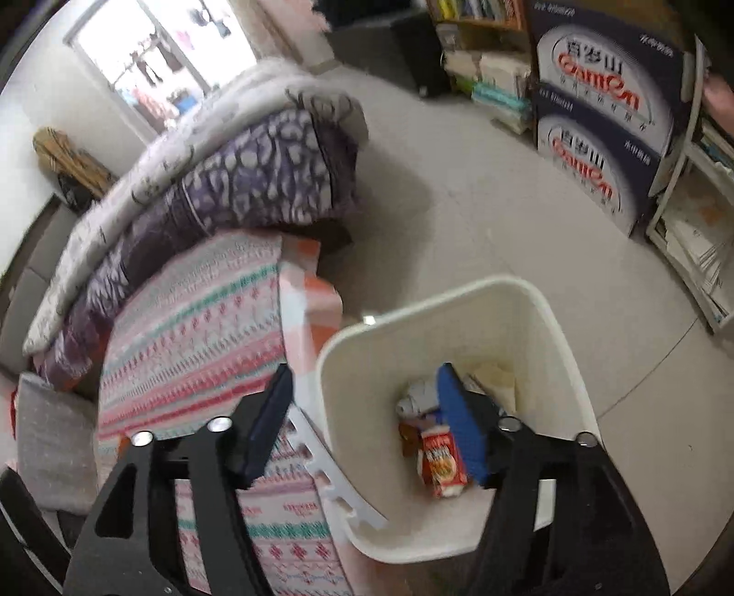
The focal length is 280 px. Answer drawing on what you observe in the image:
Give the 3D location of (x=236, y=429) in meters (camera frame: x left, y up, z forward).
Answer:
(0.040, -0.039, 0.073)

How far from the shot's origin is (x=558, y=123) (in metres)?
0.465

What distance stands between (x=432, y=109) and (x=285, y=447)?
1.147 metres

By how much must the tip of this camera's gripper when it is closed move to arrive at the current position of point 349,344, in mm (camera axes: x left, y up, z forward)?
(18, -6, 143)

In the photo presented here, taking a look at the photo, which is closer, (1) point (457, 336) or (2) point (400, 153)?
(1) point (457, 336)

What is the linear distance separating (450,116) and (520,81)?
0.378 metres

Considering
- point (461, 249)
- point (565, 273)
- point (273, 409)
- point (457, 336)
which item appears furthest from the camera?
point (461, 249)

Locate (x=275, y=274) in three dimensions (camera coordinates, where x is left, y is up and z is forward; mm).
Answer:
(119, 33, 355)

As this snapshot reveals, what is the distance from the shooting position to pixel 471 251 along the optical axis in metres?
0.572

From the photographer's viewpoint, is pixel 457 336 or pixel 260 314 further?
pixel 260 314

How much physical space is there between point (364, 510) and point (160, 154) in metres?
0.847

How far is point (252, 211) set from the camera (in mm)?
477

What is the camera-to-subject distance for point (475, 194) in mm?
638

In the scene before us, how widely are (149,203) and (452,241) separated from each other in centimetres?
71.0

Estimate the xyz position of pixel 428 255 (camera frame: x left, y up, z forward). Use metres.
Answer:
(-0.134, 0.098, 0.607)

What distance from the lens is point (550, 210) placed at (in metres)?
0.543

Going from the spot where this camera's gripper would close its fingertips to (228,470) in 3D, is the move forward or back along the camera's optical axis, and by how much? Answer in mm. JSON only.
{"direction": "back", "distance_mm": 72}

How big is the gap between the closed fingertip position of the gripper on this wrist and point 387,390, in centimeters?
27.1

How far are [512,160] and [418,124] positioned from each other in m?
0.396

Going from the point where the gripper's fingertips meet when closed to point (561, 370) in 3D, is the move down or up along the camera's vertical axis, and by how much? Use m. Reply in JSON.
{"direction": "down", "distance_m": 0.024}

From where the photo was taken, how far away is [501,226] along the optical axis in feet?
1.875

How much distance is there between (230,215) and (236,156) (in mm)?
114

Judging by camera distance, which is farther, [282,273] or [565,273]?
[565,273]

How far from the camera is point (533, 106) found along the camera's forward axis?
0.516 metres

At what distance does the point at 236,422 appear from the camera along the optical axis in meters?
0.076

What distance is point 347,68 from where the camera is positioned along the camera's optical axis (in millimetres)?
1588

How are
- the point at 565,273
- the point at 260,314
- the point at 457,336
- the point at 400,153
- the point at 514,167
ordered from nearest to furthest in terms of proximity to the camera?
the point at 457,336
the point at 260,314
the point at 565,273
the point at 514,167
the point at 400,153
